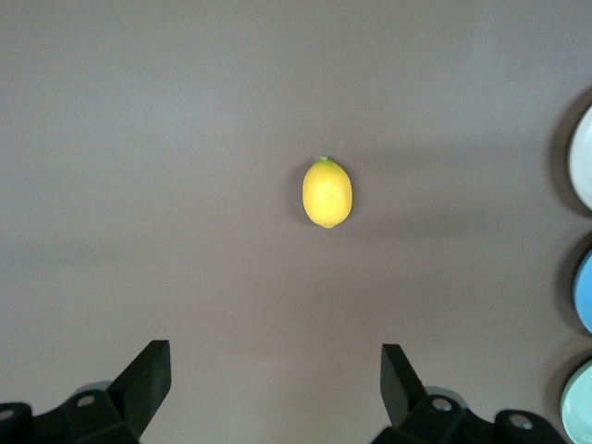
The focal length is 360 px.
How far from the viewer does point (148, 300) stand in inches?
21.75

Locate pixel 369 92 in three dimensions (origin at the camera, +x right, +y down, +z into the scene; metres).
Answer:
(0.097, -0.183, 0.489)

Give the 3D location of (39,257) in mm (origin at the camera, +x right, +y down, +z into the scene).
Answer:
(-393, 48, 538)

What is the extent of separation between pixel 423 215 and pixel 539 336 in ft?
0.910

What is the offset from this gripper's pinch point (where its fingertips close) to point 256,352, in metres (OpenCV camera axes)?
(-0.057, 0.140, 0.407)

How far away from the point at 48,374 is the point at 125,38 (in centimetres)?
53.4

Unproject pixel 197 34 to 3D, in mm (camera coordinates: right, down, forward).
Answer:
(-135, -255, 474)

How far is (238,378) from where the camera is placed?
0.581 meters

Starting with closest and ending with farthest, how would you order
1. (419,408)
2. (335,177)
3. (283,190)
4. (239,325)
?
(419,408) → (335,177) → (283,190) → (239,325)

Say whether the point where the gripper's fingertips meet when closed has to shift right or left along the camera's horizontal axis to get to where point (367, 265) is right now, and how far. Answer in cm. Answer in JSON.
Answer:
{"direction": "right", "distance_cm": 11.4}

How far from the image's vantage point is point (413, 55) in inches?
18.87

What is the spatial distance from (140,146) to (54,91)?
0.135 metres

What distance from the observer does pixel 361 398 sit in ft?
1.926

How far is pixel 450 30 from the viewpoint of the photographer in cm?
47.3

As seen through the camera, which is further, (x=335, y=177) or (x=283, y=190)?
(x=283, y=190)

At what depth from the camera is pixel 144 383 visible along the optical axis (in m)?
0.125

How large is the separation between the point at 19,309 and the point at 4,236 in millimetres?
118

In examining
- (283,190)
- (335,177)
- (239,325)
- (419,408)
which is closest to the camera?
(419,408)

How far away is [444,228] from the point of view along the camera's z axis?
528 mm

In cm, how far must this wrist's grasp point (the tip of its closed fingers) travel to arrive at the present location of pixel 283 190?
37.2

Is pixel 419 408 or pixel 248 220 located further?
pixel 248 220

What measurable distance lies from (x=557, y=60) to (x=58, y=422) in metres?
0.629

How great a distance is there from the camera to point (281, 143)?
50.4 centimetres

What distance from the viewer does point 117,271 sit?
543 millimetres

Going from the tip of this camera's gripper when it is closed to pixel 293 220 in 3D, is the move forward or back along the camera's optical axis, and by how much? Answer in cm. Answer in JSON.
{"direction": "forward", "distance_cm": 36.3}

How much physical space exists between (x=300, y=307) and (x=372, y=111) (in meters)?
0.307

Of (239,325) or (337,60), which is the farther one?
(239,325)
